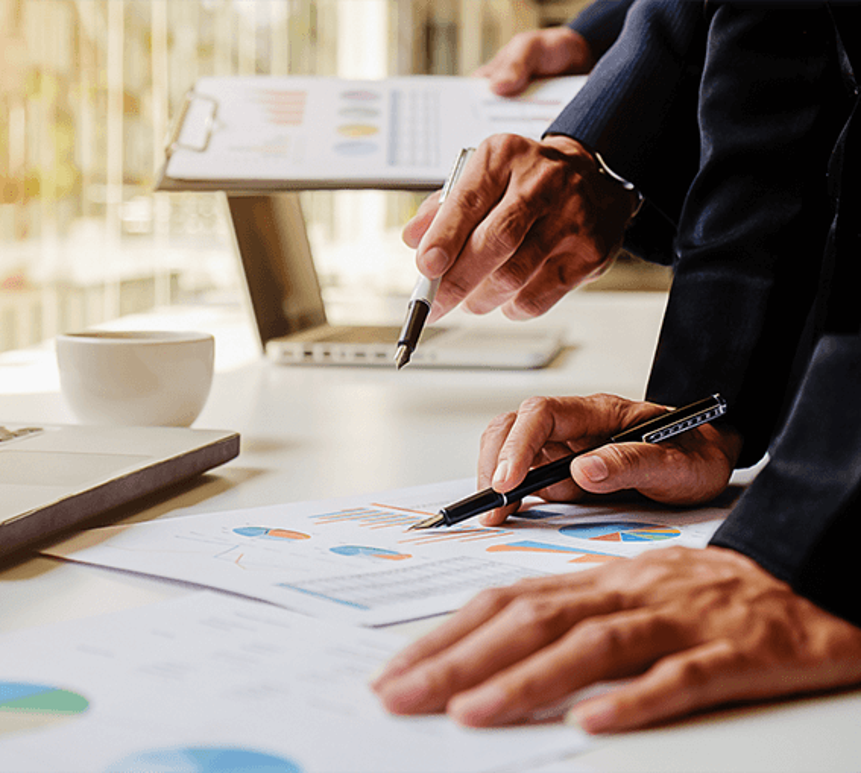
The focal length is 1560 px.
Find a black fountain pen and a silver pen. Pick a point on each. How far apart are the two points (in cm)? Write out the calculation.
Black fountain pen: at (562, 465), depth ≈ 67.0 cm
Silver pen: at (424, 283), depth ≈ 74.2 cm
Offset in the image plane ≈ 10.2 cm
Depth offset = 74.2 − 67.0 = 7.2 cm
Straight-line distance = √(offset in the image plane² + depth offset²) = √(10.2² + 7.2²) = 12.5 cm
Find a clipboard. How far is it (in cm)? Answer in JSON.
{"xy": [342, 131], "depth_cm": 115.0}
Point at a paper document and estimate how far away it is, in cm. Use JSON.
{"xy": [384, 552], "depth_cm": 61.4}
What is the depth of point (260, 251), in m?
1.21
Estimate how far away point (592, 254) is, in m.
0.87
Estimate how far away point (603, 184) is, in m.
0.88
